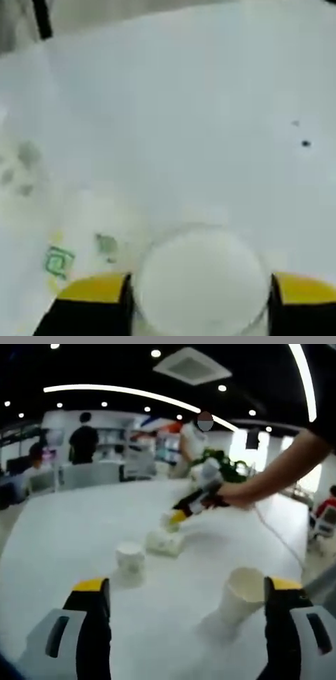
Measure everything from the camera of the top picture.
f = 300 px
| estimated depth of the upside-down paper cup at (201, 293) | 0.10 meters. |
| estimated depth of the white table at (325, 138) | 0.28 meters. |
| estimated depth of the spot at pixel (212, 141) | 0.29 meters. |
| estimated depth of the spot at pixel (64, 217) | 0.24 meters. |
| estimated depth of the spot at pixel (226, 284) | 0.10 meters. |
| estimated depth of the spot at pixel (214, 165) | 0.27 meters. |
